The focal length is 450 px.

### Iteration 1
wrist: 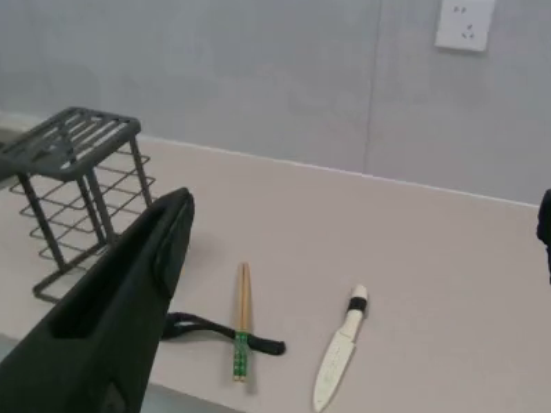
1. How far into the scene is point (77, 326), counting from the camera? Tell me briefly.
Roughly 8.7 cm.
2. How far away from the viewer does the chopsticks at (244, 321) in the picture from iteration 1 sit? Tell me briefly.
Roughly 56.0 cm from the viewpoint.
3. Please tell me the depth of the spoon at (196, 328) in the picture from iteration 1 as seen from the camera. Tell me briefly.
I'd estimate 54.6 cm.

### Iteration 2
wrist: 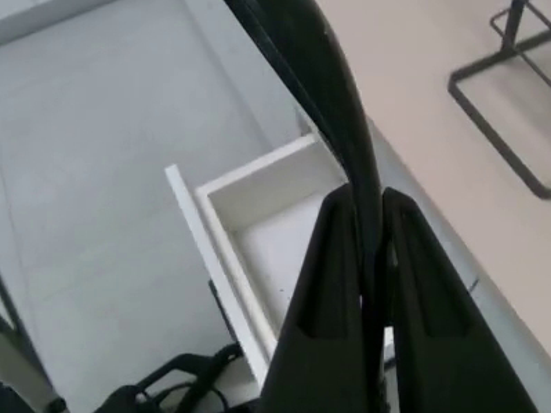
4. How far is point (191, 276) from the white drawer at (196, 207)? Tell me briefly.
The distance is about 58.1 cm.
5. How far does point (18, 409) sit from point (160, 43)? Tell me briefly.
roughly 142.6 cm

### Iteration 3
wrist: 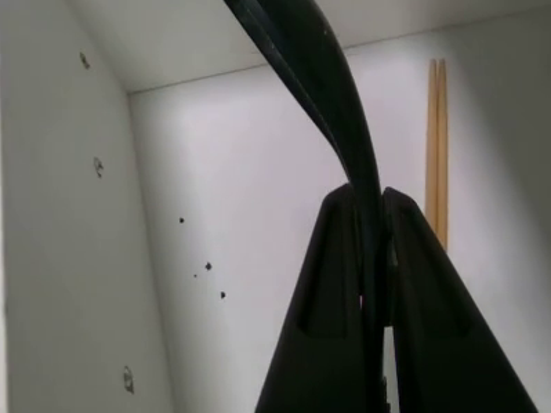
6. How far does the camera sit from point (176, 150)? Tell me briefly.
29.5 cm, roughly.

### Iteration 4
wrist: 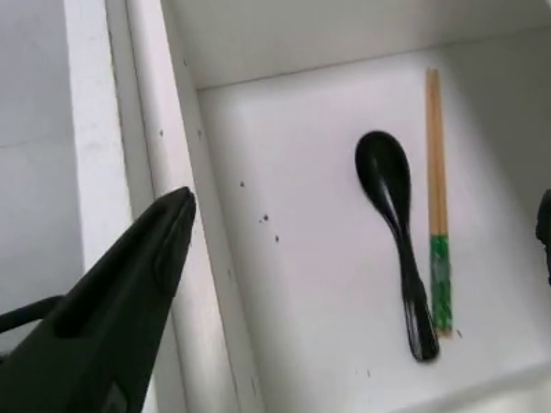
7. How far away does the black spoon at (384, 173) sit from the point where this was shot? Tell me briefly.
About 32.0 cm from the camera.
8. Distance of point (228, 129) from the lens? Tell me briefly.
I'd estimate 37.7 cm.
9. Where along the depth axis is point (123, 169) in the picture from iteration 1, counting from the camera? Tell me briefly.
Somewhere near 97.3 cm.
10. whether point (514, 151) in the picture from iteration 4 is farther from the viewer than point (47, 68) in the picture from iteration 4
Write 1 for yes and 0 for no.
0
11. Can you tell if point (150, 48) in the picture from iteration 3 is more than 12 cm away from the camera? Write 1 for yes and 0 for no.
1
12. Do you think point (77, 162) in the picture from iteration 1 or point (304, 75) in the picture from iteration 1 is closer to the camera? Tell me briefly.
Point (77, 162) in the picture from iteration 1 is closer.
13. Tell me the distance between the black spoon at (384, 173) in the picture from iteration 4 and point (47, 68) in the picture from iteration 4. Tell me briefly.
~80.9 cm
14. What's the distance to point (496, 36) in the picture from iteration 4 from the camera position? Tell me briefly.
38.4 cm.
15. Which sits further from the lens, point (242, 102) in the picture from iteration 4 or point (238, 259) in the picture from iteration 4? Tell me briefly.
Point (242, 102) in the picture from iteration 4, I'd say.
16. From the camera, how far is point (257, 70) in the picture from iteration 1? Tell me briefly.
I'd say 95.9 cm.
